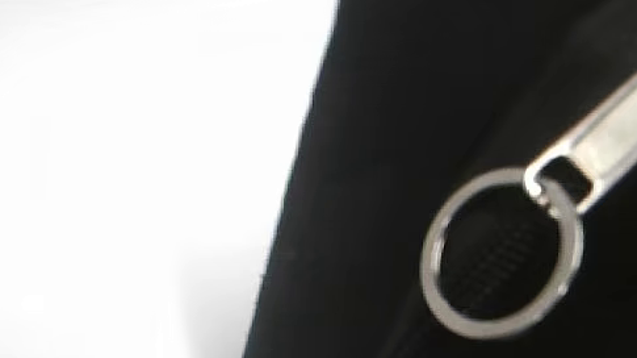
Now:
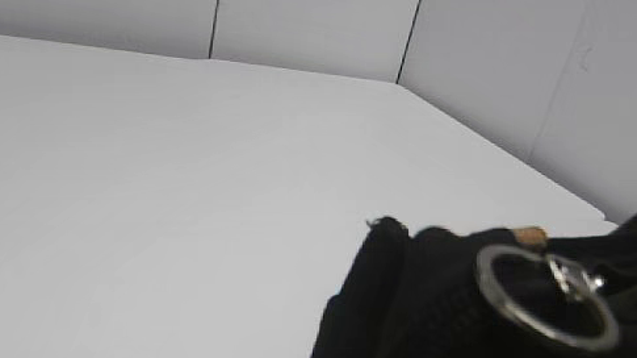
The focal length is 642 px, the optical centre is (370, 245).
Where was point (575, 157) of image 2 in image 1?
out of view
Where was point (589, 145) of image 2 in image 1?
out of view
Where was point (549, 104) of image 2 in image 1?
out of view
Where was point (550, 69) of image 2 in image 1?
out of view
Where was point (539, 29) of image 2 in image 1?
out of view
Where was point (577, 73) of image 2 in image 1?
out of view
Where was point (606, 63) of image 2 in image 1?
out of view
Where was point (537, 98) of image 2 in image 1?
out of view
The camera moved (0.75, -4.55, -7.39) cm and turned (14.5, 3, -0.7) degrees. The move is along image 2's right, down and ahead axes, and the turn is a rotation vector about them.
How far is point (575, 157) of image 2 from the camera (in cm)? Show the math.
In image 1: out of view, so can't triangulate
Depth by eye ≈ 83.2 cm
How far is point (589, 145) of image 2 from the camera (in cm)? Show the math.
In image 1: out of view, so can't triangulate
Depth by eye ≈ 81.5 cm
